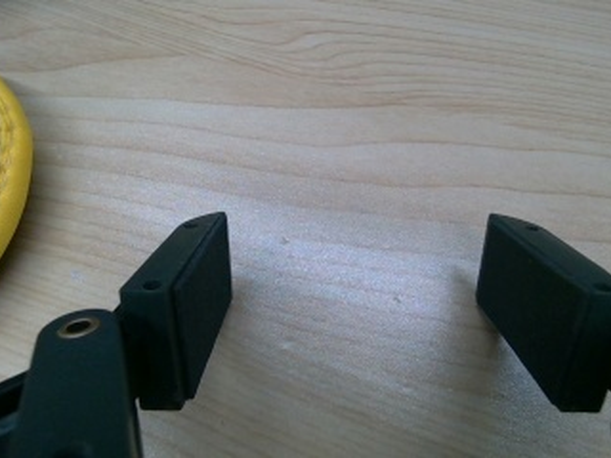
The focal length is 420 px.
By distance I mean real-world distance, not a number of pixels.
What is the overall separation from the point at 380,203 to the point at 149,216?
6.7 centimetres

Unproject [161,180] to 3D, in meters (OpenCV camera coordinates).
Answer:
(-0.043, -0.015, 0.126)

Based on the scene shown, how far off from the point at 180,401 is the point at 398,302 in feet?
0.195

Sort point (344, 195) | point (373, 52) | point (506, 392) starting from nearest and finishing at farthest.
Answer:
1. point (506, 392)
2. point (344, 195)
3. point (373, 52)

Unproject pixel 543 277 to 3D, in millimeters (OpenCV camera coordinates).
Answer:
(42, 9, 71)

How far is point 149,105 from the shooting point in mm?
140

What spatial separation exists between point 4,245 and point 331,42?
12.2 centimetres

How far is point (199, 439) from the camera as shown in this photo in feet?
0.306

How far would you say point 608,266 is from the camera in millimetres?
110

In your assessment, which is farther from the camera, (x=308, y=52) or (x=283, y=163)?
(x=308, y=52)

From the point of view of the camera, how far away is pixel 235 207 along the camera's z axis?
0.121 meters

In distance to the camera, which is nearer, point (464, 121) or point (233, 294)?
point (233, 294)

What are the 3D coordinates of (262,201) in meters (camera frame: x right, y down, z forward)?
(-0.012, -0.008, 0.122)

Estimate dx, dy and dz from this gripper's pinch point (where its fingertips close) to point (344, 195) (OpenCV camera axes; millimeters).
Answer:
(-2, -16, 11)

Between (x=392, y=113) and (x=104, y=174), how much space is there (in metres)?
0.093

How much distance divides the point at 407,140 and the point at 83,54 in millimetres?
120

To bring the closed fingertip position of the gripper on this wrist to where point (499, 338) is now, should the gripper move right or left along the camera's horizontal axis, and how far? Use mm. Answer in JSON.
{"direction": "right", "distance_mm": 35}

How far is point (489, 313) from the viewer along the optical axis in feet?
0.330

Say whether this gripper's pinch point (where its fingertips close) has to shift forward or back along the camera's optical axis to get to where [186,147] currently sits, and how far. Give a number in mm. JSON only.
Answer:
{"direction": "forward", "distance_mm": 20}

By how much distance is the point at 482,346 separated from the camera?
10.1 centimetres

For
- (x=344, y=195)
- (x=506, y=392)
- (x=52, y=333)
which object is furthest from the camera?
(x=344, y=195)

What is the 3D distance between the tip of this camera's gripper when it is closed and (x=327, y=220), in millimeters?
13

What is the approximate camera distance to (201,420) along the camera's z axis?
0.095 m

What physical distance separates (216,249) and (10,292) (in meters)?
0.065

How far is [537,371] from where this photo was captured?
73mm

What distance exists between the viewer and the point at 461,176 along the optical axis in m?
0.125
